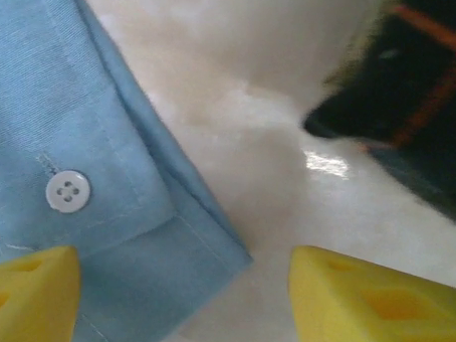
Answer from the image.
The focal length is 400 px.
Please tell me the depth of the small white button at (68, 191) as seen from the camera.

11.7 cm.

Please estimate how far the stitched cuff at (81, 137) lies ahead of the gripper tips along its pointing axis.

3.2 cm.

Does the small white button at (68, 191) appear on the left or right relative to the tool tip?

Left.

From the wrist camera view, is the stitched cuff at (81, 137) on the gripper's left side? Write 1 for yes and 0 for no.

1

